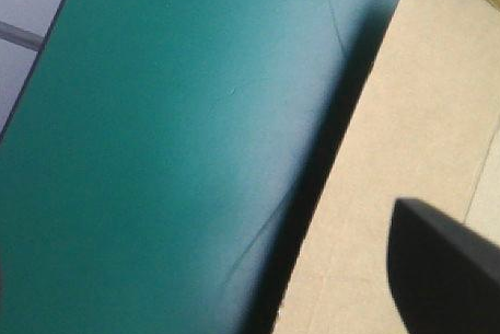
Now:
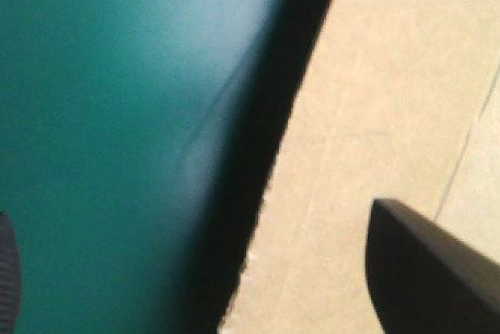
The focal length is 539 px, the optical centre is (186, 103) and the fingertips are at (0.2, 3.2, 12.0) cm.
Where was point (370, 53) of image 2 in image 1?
[354, 220]
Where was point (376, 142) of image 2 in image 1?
[361, 286]
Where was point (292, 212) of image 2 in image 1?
[298, 328]
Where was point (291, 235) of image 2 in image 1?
out of view
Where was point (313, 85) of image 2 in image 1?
[314, 237]
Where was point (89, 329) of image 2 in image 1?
out of view
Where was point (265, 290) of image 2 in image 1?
out of view
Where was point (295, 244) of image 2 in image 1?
out of view
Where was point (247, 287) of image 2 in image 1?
out of view
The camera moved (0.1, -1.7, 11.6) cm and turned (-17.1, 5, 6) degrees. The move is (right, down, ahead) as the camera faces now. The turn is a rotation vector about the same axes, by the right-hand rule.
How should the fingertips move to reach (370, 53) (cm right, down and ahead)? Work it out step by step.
In image 1: (354, 220)
Lens distortion: small
With the camera's turn undone = (354, 220) rotated by (17.1, -5, -6) degrees = (304, 42)
Parallax in x = 304 - 370 = -66 px
Pixels from centre = 304 - 186 = 118 px
Depth = (focal length × move right - pixels from centre × move ahead) / parallax = (539 × 0.1 - 118 × 11.6) / (-66) = (53.9 - 1368.8) / (-66) = -1314.9 / (-66) = 19.9 cm
Right of the camera = (x - centre x) × depth / focal length = (370 - 186) × 19.9 / 539 = 6.8 cm
Down from the camera = (y - centre y) × depth / focal length = (53 - 103) × 19.9 / 539 = -1.8 cm
From the fingertips = (right, down, depth) - fingertips = (6.8, -1.8, 19.9) - (0.2, 3.2, 12.0) = (6.6, -5.0, 7.9) cm
Between the fingers? no
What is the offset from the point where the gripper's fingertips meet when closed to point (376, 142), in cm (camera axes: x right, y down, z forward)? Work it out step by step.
In image 1: (361, 286)
Lens distortion: small
With the camera's turn undone = (361, 286) rotated by (17.1, -5, -6) degrees = (312, 101)
Parallax in x = 312 - 376 = -64 px
Pixels from centre = 312 - 186 = 126 px
Depth = (focal length × move right - pixels from centre × move ahead) / parallax = (539 × 0.1 - 126 × 11.6) / (-64) = (53.9 - 1461.6) / (-64) = -1407.7 / (-64) = 22.0 cm
Right of the camera = (x - centre x) × depth / focal length = (376 - 186) × 22.0 / 539 = 7.8 cm
Down from the camera = (y - centre y) × depth / focal length = (142 - 103) × 22.0 / 539 = 1.6 cm
From the fingertips = (right, down, depth) - fingertips = (7.8, 1.6, 22.0) - (0.2, 3.2, 12.0) = (7.6, -1.6, 10.0) cm
Between the fingers? no
